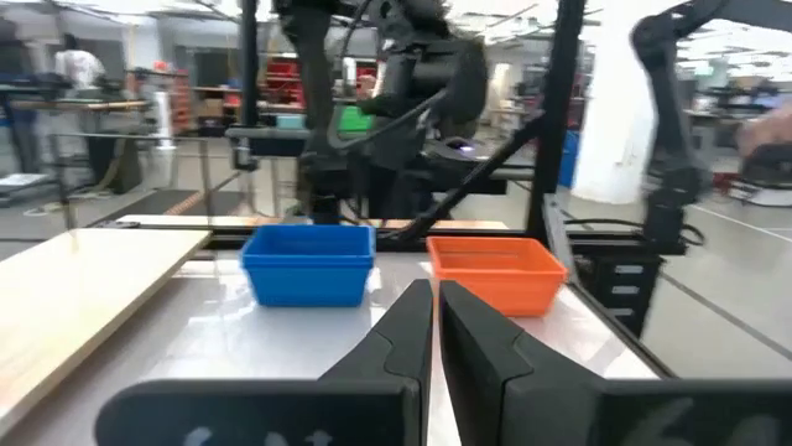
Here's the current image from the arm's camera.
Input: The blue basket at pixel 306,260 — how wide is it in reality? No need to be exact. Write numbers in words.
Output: Fourteen centimetres.
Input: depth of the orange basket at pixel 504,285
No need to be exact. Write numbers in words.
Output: Forty-six centimetres.
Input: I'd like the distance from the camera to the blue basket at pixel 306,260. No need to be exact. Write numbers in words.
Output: Forty-four centimetres.
